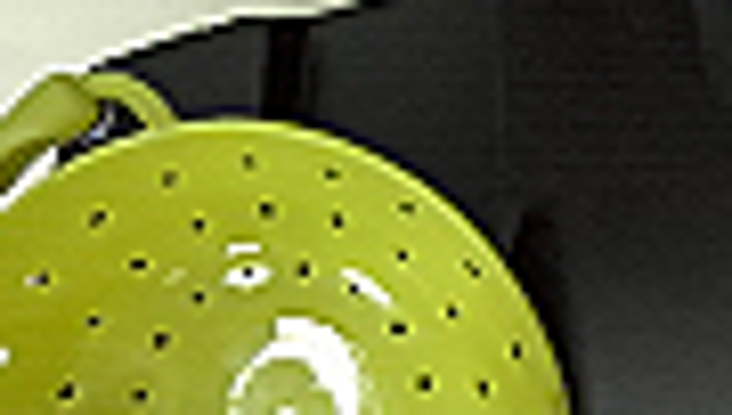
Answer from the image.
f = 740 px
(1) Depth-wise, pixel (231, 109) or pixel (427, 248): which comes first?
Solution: pixel (427, 248)
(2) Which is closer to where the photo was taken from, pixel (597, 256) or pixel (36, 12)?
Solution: pixel (597, 256)
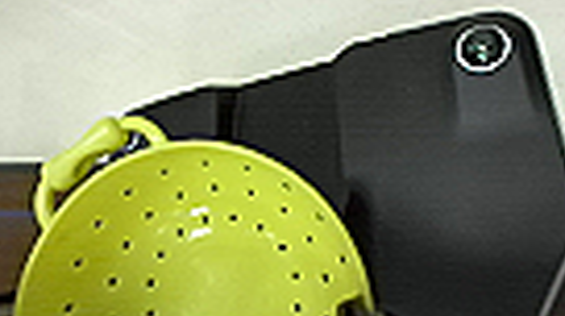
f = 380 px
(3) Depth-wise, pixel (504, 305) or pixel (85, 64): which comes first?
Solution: pixel (504, 305)
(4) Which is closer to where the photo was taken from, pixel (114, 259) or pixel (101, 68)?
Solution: pixel (114, 259)
